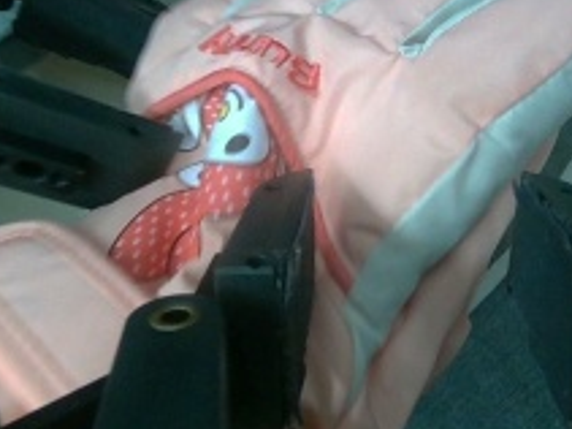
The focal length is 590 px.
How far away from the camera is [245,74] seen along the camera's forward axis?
4.21 inches

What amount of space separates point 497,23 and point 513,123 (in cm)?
2.3

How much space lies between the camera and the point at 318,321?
94 mm

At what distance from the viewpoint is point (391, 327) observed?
9.8 cm

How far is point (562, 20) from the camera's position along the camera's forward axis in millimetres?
103

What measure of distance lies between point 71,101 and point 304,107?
0.049 m

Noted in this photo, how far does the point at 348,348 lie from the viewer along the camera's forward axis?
9.4 centimetres

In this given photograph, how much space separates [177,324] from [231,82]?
53 millimetres

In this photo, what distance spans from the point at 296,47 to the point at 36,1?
84mm

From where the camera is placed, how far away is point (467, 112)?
0.090m

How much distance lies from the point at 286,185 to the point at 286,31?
39 millimetres

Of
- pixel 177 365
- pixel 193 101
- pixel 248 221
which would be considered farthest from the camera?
pixel 193 101

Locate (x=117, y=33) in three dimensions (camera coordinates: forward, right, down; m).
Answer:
(0.163, -0.044, -0.049)

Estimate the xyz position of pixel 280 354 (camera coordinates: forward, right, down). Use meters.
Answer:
(0.073, 0.000, 0.017)

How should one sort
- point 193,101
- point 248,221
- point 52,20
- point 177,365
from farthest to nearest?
1. point 52,20
2. point 193,101
3. point 248,221
4. point 177,365

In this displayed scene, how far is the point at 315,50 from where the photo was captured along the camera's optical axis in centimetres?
10.7

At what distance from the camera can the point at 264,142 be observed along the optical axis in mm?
102

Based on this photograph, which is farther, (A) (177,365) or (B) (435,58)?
(B) (435,58)

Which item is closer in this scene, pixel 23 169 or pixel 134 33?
pixel 23 169

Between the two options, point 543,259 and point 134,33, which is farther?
point 134,33

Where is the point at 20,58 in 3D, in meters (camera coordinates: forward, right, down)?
(0.188, -0.080, -0.048)

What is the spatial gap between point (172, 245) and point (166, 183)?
14 millimetres

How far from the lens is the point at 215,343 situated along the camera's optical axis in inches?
2.55
